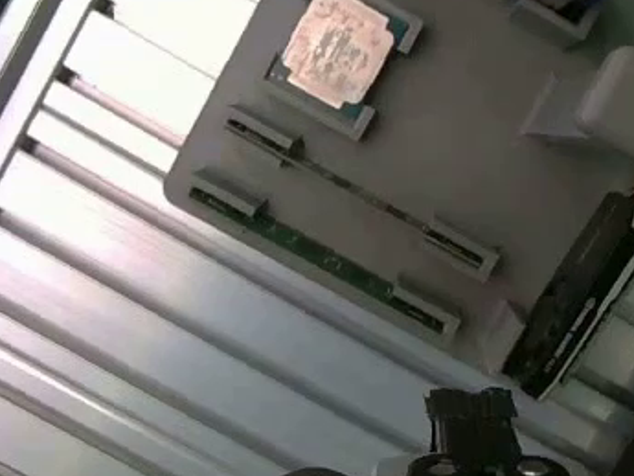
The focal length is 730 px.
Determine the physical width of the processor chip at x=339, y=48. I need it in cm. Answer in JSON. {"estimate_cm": 4.3}
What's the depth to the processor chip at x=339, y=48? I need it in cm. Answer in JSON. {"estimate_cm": 33.7}
